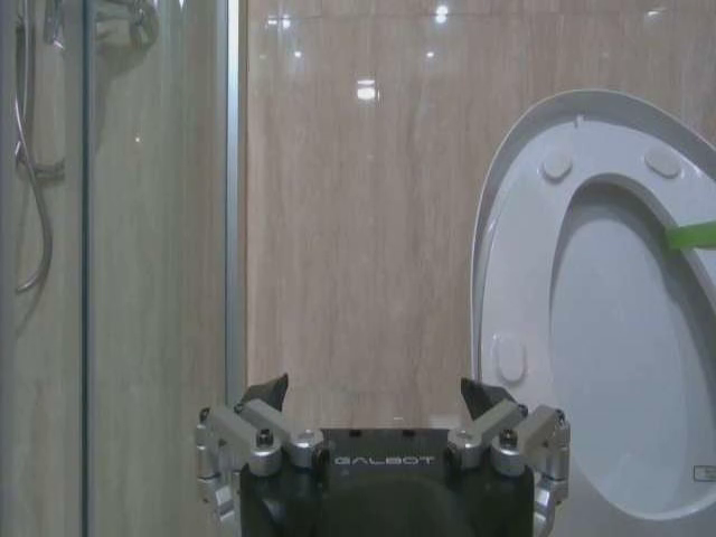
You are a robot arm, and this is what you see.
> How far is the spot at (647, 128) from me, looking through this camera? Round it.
47 cm
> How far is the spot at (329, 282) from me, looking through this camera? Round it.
74 cm
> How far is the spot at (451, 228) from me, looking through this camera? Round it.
73 cm
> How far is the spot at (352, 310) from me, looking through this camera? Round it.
74 cm
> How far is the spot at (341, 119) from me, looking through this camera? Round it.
74 cm
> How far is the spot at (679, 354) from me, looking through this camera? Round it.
45 cm
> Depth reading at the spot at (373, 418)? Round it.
73 cm
